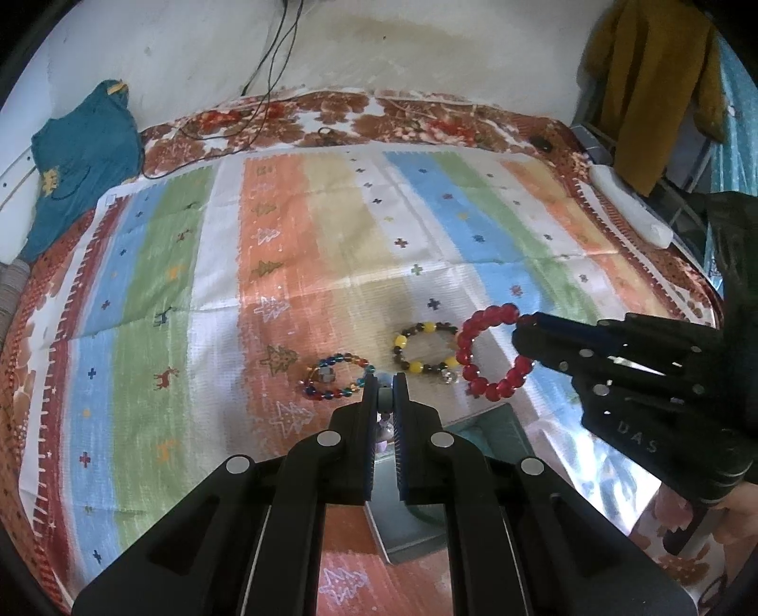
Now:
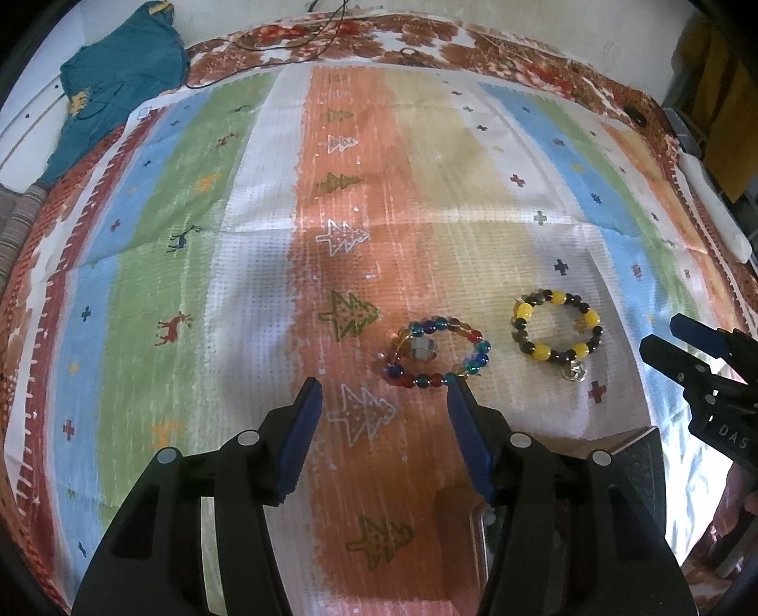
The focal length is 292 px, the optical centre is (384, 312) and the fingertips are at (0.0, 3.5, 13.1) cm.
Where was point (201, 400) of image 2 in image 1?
[190, 423]
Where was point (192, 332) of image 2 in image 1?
[179, 380]
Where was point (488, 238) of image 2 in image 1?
[373, 294]
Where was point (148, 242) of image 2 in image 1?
[138, 319]
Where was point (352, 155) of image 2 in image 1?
[276, 244]
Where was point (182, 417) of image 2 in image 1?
[177, 435]
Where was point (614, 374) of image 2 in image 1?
[486, 375]
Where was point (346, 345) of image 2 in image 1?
[278, 378]
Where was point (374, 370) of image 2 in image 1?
[297, 391]
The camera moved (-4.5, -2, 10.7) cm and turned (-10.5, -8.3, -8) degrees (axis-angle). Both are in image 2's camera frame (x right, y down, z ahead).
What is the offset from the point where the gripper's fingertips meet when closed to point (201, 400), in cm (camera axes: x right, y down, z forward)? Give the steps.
In image 1: (190, 423)
Lens distortion: too large to triangulate
Estimated depth ≈ 15.9 cm
Right of the camera ≈ -12.1 cm
Down from the camera ≈ 5.8 cm
From the fingertips = (right, down, depth) - fingertips = (-12.1, 5.8, 15.9) - (0.0, 3.5, 13.1) = (-12.1, 2.3, 2.8) cm
Would the fingertips close on that exact spot? no
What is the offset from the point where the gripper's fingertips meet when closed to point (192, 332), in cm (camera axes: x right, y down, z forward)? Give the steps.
In image 1: (179, 380)
Lens distortion: too large to triangulate
Estimated depth ≈ 17.7 cm
Right of the camera ≈ -13.9 cm
Down from the camera ≈ 1.4 cm
From the fingertips = (right, down, depth) - fingertips = (-13.9, 1.4, 17.7) - (0.0, 3.5, 13.1) = (-13.9, -2.1, 4.6) cm
Would the fingertips close on that exact spot? no
